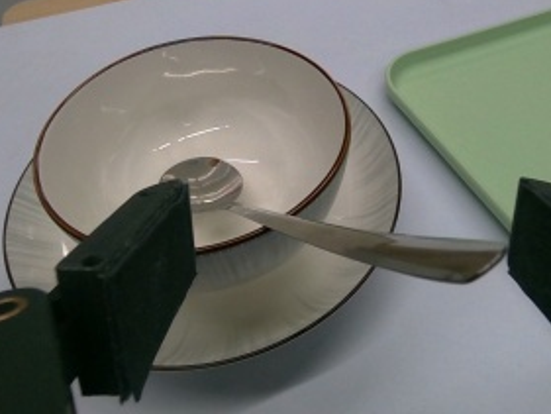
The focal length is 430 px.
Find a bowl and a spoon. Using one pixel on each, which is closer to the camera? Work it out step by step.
Bowl: pixel (226, 97), depth ≈ 20.2 cm
Spoon: pixel (381, 250), depth ≈ 8.5 cm
Depths: 8.5 < 20.2
Closer to the camera: spoon
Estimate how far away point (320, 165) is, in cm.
18.0
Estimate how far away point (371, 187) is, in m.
0.204
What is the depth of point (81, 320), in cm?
6.4
